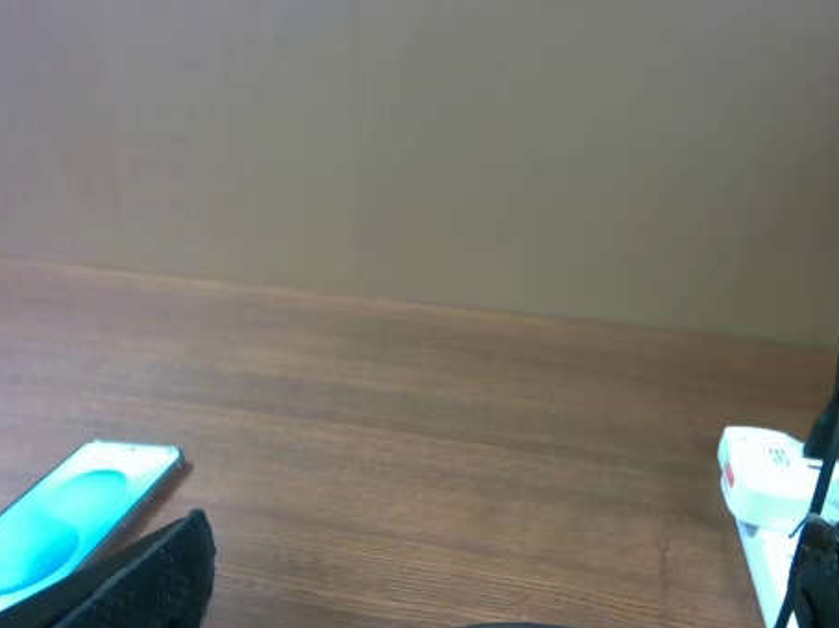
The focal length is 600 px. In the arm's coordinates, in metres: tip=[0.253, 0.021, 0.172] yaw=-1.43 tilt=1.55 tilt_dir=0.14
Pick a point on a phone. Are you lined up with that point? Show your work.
Phone: pixel (60, 523)
Spot straight below the gripper: below the picture
Offset right in the picture ≈ -0.231 m
Offset up in the picture ≈ 0.174 m
Picture right, in the arm's axes = (cos(yaw), sin(yaw)) = (cos(-1.43), sin(-1.43)) = (0.140, -0.990)
Picture up, in the arm's axes = (-sin(yaw), cos(yaw)) = (0.990, 0.140)
Move = offset right × picture right + offset up × picture up = -0.231 × (0.140, -0.990) + 0.174 × (0.990, 0.140) = (0.140, 0.253) m
Goal = tip + move = (0.253, 0.021) + (0.140, 0.253) = (0.393, 0.274) m
Distance to move = √(0.140² + 0.253²) = 0.289 m
Lined up (within 0.02 m)? 0.289 ≥ 0.02, so no
